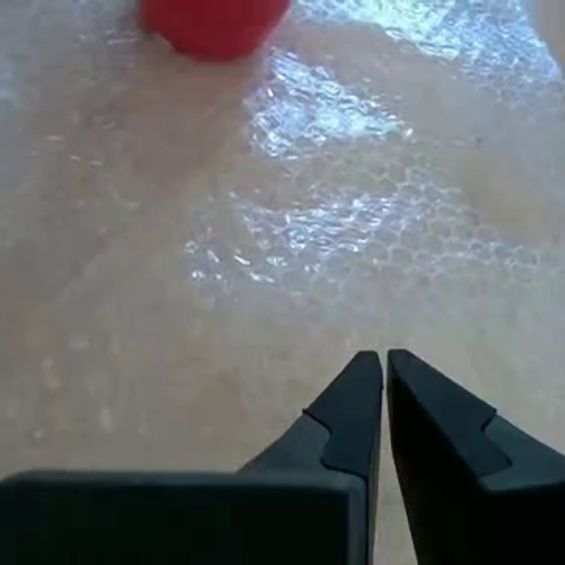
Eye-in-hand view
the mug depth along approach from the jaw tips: 14.0cm
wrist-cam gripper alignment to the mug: left 5.7cm and up 8.7cm
